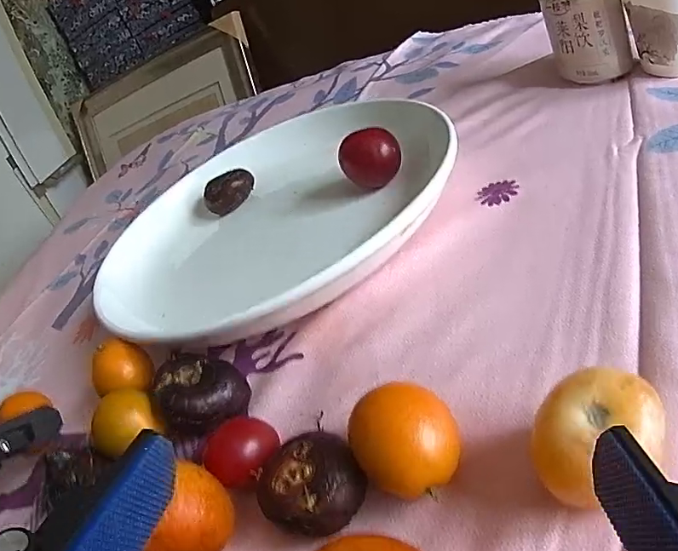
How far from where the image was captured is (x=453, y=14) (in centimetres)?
103.3

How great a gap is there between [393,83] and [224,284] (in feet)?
0.953

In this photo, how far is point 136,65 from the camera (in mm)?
1364

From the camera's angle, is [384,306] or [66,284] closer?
[384,306]

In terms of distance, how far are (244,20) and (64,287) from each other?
979 millimetres

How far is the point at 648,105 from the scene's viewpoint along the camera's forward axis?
28.8 centimetres

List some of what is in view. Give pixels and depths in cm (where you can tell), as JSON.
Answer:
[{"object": "can", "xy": [579, 23], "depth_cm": 32.1}, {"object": "paper cup", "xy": [662, 14], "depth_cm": 27.8}, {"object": "pale yellow-orange fruit", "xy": [592, 430]}]

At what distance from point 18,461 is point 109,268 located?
14.9 centimetres

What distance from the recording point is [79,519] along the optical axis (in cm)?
7.6

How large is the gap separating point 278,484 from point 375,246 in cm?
11.1

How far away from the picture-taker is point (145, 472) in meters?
0.097

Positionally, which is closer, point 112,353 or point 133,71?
point 112,353

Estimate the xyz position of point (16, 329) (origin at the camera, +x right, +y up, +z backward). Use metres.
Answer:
(-0.309, -0.049, -0.432)

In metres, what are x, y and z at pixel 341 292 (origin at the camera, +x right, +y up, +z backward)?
(0.001, -0.008, -0.246)

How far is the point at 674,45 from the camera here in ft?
0.949

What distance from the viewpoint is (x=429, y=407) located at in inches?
6.44

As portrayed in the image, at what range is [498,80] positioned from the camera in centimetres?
41.2

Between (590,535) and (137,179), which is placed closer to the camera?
(590,535)
